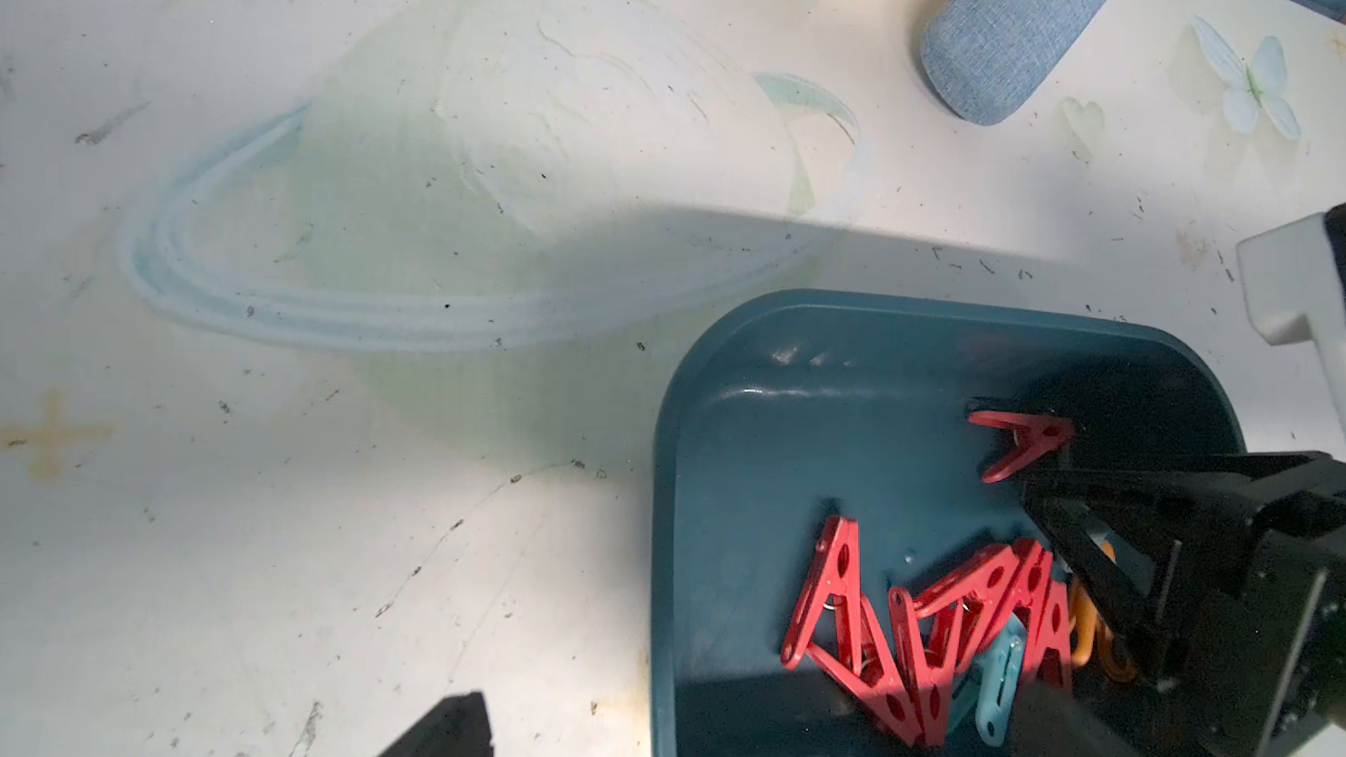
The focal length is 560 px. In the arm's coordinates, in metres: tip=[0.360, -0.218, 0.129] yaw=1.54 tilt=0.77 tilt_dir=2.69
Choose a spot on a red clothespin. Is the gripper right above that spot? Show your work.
Red clothespin: at (1044, 434)
Where the gripper would land: (629, 597)
Error right in the picture ≈ 0.188 m
Error up in the picture ≈ 0.061 m
Picture right, in the arm's axes = (cos(yaw), sin(yaw)) = (cos(1.54), sin(1.54)) = (0.031, 1.000)
Picture up, in the arm's axes = (-sin(yaw), cos(yaw)) = (-1.000, 0.031)
Move = error right × picture right + error up × picture up = 0.188 × (0.031, 1.000) + 0.061 × (-1.000, 0.031) = (-0.055, 0.190) m
New position = tip + move = (0.360, -0.218) + (-0.055, 0.190) = (0.305, -0.028) m
Distance to move = √((-0.055)² + 0.190²) = 0.198 m
Lined up (within 0.02 m)? 0.198 ≥ 0.02, so no
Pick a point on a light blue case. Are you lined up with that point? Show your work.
Light blue case: at (1016, 15)
Where the gripper would land: (629, 597)
Error right in the picture ≈ 0.168 m
Error up in the picture ≈ 0.248 m
Picture right, in the arm's axes = (cos(yaw), sin(yaw)) = (cos(1.54), sin(1.54)) = (0.031, 1.000)
Picture up, in the arm's axes = (-sin(yaw), cos(yaw)) = (-1.000, 0.031)
Move = error right × picture right + error up × picture up = 0.168 × (0.031, 1.000) + 0.248 × (-1.000, 0.031) = (-0.243, 0.176) m
New position = tip + move = (0.360, -0.218) + (-0.243, 0.176) = (0.117, -0.042) m
Distance to move = √((-0.243)² + 0.176²) = 0.300 m
Lined up (within 0.02 m)? 0.300 ≥ 0.02, so no
